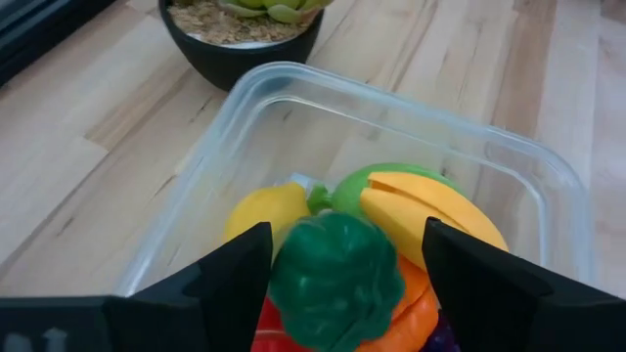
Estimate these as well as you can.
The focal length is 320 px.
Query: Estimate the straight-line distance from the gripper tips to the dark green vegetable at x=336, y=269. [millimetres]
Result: about 15 mm
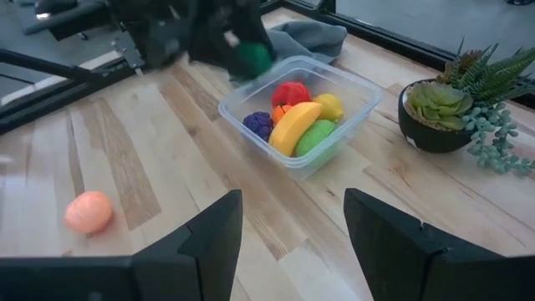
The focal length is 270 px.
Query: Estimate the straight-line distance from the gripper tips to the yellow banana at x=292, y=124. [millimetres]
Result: about 233 mm
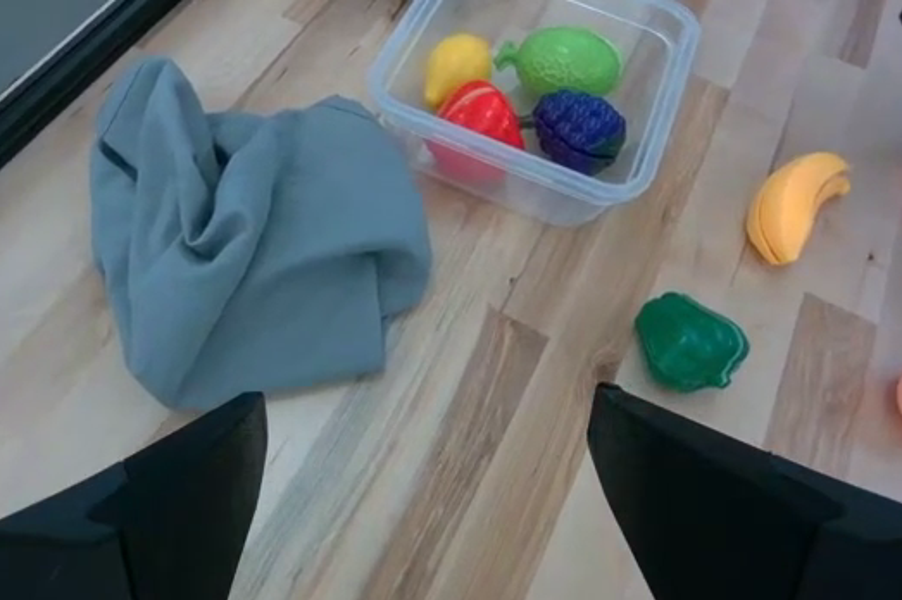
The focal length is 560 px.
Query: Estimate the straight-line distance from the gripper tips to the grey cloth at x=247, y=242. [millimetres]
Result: about 186 mm
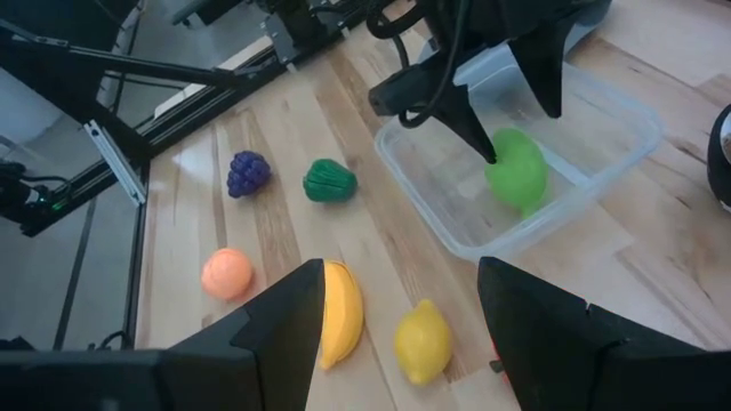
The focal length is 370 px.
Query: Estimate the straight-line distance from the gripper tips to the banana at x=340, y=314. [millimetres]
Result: about 216 mm
